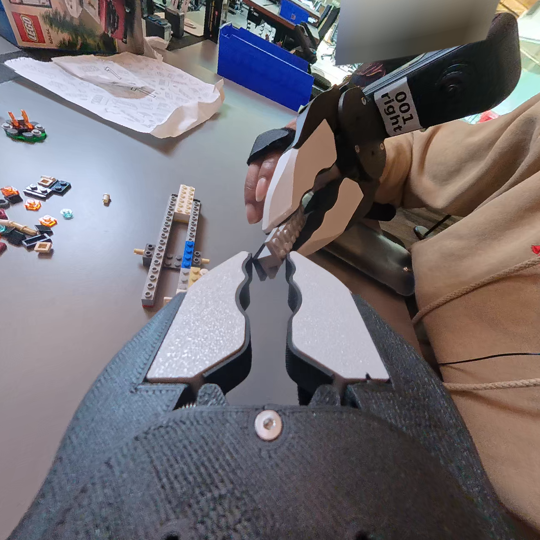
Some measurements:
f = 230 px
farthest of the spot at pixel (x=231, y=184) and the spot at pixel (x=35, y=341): spot at pixel (x=231, y=184)
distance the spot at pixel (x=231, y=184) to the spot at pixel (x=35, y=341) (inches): 10.3
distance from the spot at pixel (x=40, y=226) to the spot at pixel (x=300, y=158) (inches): 8.5
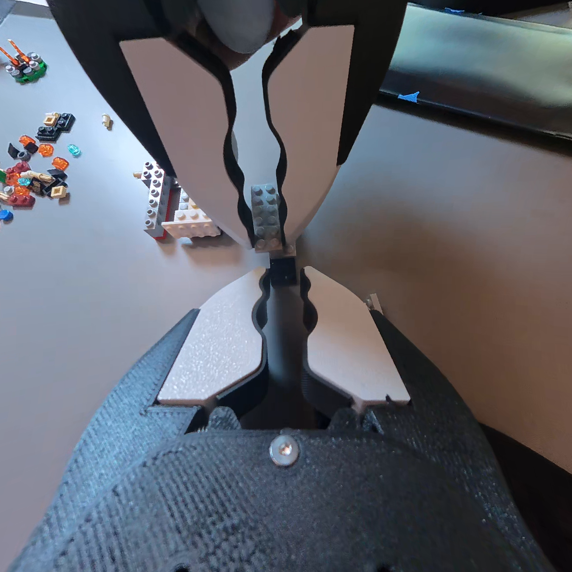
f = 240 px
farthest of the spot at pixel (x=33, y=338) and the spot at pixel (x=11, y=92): spot at pixel (x=11, y=92)
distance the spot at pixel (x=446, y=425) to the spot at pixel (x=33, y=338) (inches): 8.6
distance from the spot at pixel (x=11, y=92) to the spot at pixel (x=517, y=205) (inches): 17.1
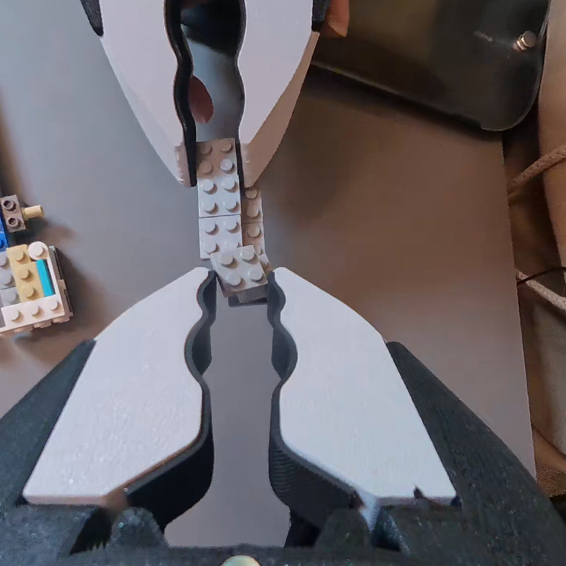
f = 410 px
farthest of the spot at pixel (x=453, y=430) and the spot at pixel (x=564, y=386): spot at pixel (x=564, y=386)
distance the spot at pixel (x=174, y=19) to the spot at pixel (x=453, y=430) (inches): 5.7
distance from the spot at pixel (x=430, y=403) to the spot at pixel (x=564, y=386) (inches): 8.6
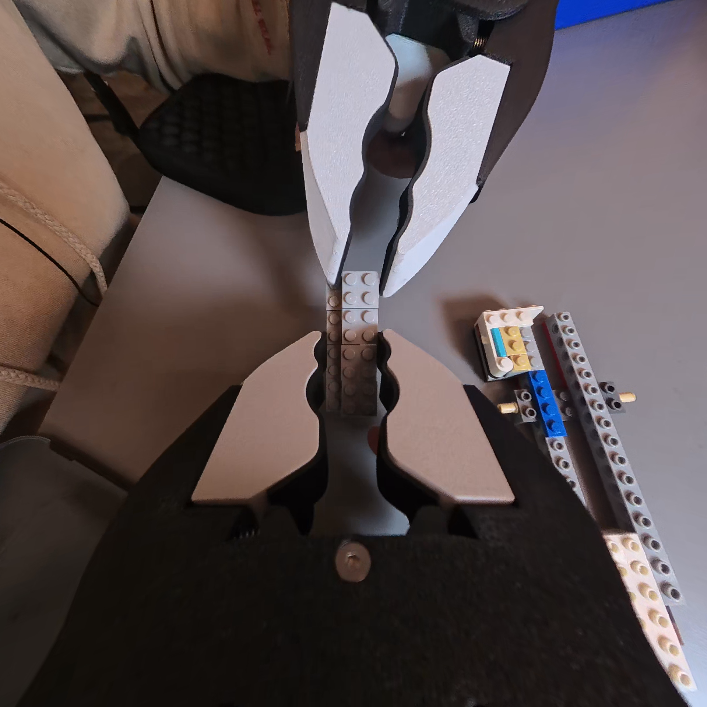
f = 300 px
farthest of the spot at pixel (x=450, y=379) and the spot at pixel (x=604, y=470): spot at pixel (x=604, y=470)
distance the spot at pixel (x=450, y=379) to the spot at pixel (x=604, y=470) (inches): 4.1
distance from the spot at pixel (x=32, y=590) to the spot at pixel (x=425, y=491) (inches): 7.4
